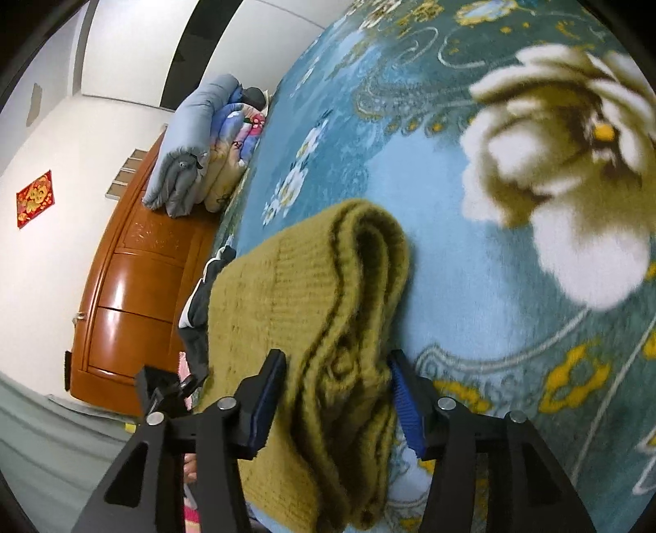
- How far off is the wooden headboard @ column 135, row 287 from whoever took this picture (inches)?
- Around 32.7 in.
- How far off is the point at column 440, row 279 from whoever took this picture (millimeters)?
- Around 108 mm.
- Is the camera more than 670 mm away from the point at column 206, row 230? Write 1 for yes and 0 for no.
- 1
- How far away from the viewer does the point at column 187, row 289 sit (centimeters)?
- The depth is 97.5 cm.
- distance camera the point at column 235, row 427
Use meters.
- That's 0.069 m.
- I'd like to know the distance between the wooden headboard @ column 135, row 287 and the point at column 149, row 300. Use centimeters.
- They're about 9.2 cm apart.
